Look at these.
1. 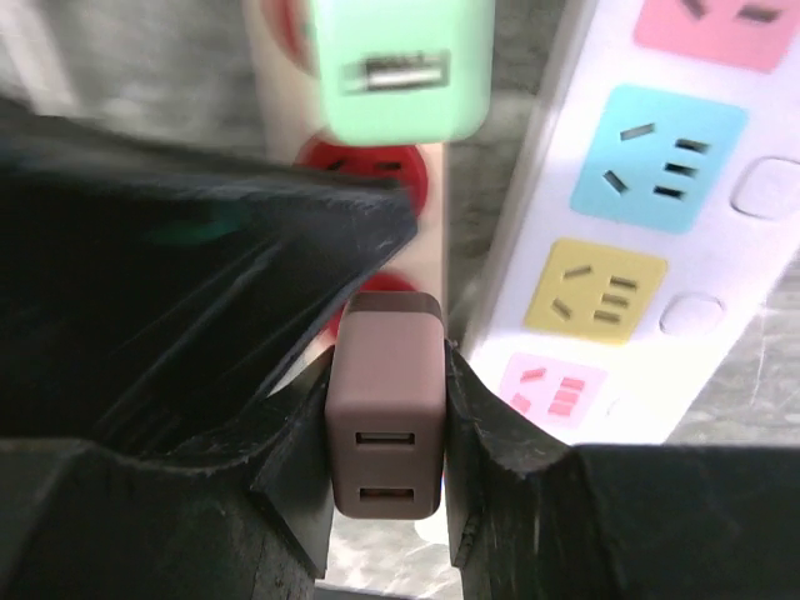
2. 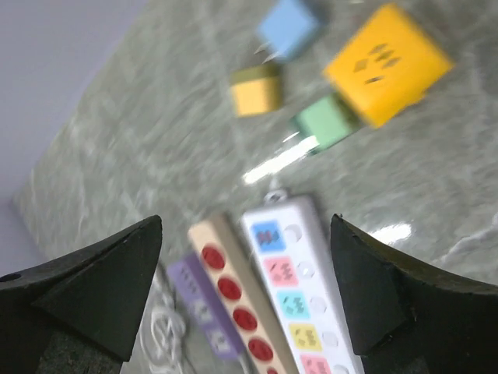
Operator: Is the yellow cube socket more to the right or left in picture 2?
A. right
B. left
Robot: A
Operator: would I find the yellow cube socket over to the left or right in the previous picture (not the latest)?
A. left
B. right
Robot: B
